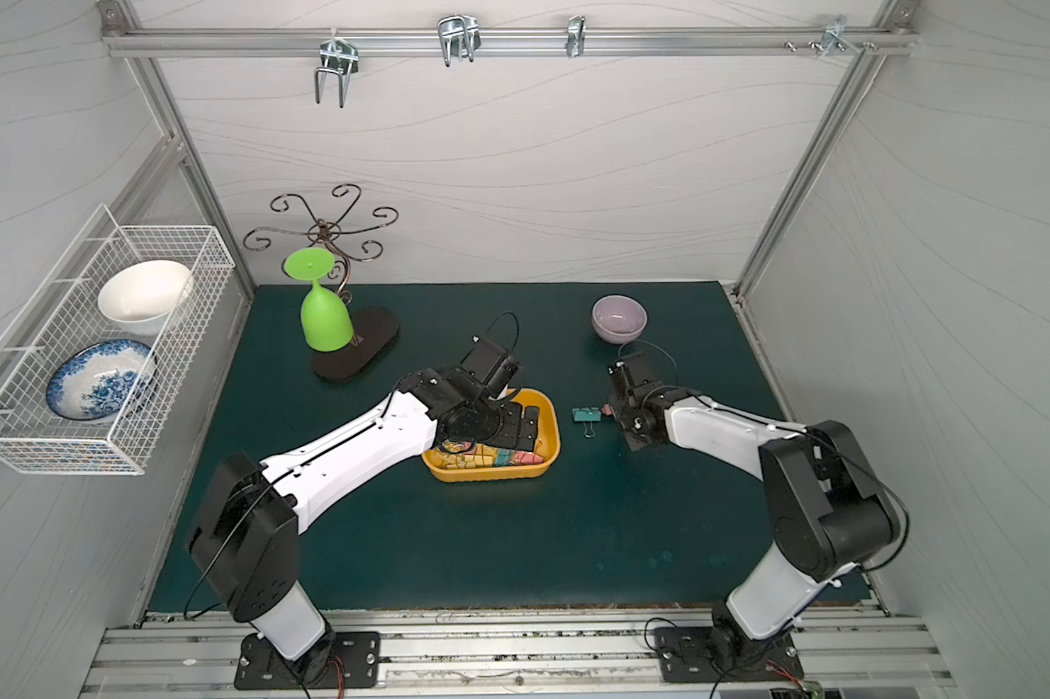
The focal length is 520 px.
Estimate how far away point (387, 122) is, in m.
0.94
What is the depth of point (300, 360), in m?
1.09
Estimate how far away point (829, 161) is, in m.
0.99
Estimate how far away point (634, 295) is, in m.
1.16
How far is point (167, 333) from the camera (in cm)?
64.7
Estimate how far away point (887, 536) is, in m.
0.49
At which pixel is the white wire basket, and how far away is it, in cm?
(100, 360), 65.8 cm
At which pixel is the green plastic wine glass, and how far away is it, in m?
(327, 325), 0.870 m
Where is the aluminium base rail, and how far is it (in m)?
(376, 651), 0.749 m
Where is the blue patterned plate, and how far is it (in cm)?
(94, 379), 65.9 cm
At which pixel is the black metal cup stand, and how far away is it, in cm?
(373, 329), 113.9 cm
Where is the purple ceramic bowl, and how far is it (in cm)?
(618, 319), 114.7 cm
